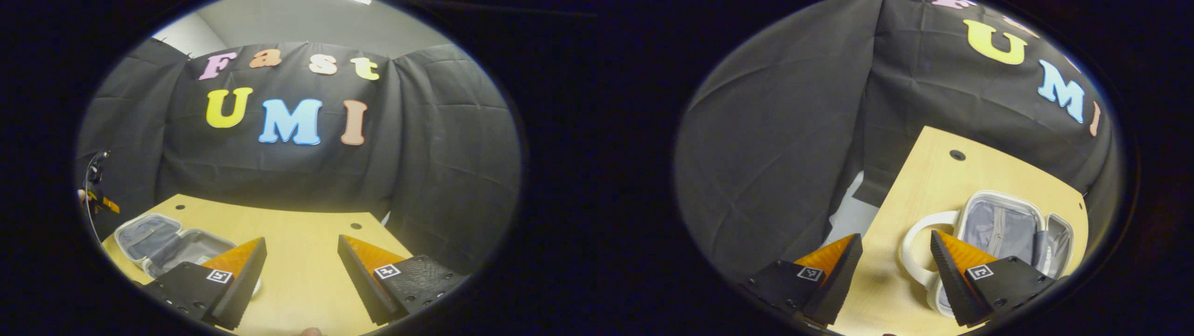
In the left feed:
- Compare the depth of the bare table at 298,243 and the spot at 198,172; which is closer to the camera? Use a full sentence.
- In the comparison between the bare table at 298,243 and the spot at 198,172, the closer to the camera is the bare table at 298,243.
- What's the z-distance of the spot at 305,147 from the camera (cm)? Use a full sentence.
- The spot at 305,147 has a depth from the camera of 81.4 cm.
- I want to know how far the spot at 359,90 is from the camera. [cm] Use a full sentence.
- The spot at 359,90 is at a depth of 77.1 cm.
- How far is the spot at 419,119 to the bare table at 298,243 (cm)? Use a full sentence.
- The actual distance between the spot at 419,119 and the bare table at 298,243 is close to 98.2 cm.
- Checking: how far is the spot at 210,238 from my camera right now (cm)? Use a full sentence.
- In camera coordinates, the spot at 210,238 has a depth of 32.8 cm.
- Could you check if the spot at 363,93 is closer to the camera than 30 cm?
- No
